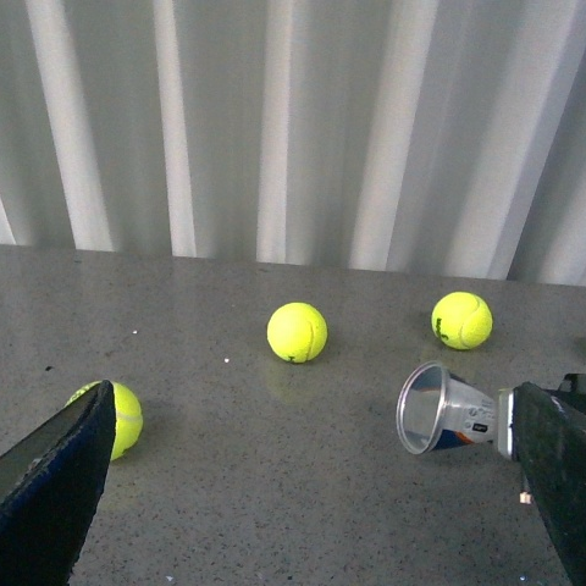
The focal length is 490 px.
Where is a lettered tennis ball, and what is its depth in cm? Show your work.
Location: (297, 332)
Edge pixels: (284, 305), (310, 359)
Apparent size = sqrt((310 - 284)^2 + (359 - 305)^2) = 60 px
Actual size: about 6.6 cm
Depth = focal length * actual size / apparent size = 490 * 6.6 / 60 = 53.9 cm
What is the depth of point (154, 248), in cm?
78.8
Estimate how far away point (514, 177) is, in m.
0.664
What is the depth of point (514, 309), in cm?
69.0
